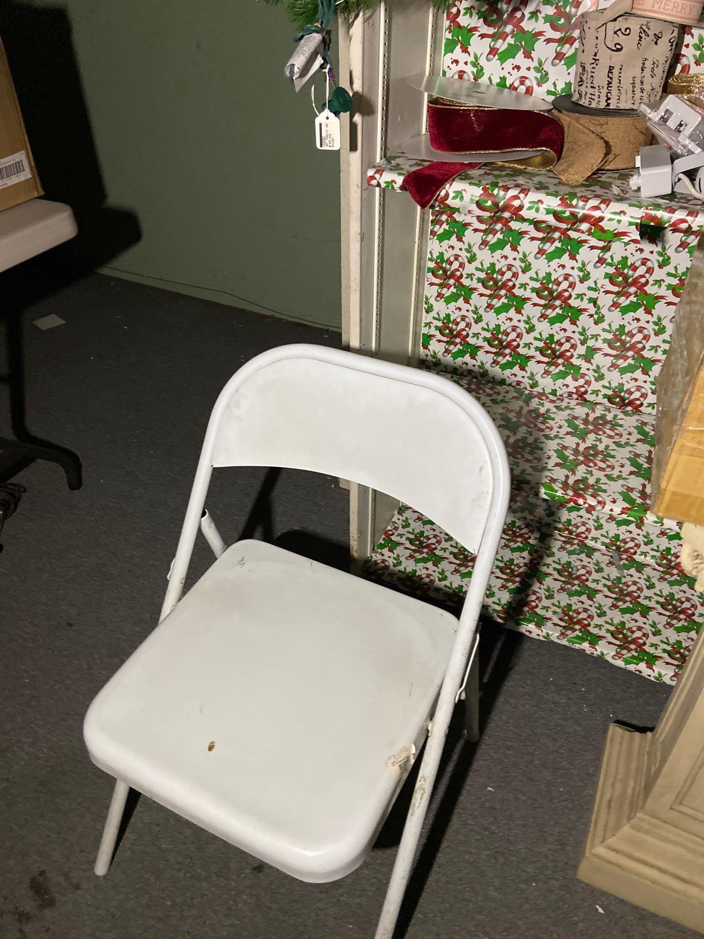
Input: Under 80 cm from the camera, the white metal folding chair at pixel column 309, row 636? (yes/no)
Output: no
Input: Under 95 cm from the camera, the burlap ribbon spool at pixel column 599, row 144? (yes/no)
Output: no
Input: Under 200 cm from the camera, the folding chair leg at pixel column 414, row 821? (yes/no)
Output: yes
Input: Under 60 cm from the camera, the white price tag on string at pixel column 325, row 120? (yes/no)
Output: no
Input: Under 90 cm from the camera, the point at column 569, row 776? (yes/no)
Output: no
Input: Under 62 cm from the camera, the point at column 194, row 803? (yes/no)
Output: no
